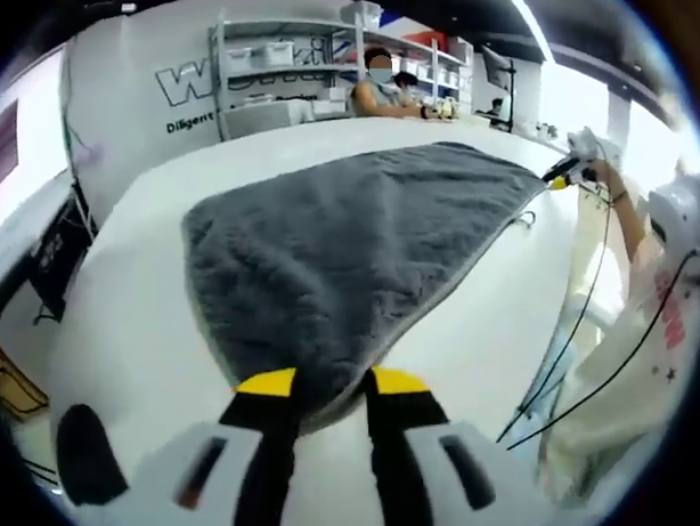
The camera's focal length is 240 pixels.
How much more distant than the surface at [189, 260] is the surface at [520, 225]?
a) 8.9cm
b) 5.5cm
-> b
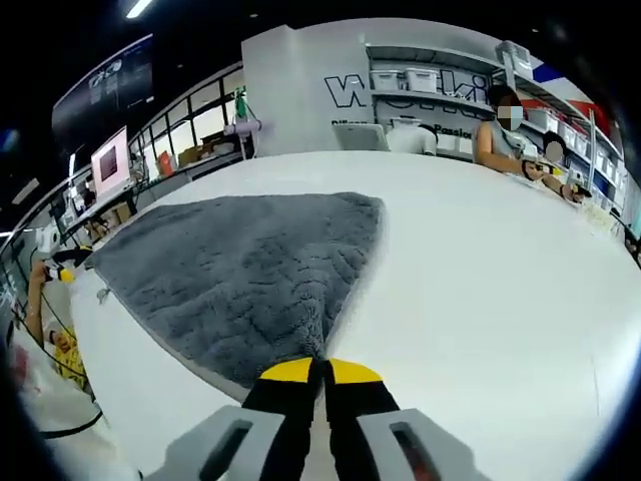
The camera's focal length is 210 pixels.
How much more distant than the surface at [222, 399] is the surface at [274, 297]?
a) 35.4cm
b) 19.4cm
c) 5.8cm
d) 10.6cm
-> c
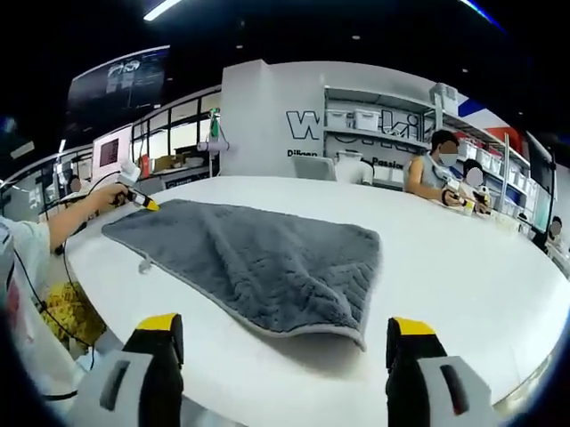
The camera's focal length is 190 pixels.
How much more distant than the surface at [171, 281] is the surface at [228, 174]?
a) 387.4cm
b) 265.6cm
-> b
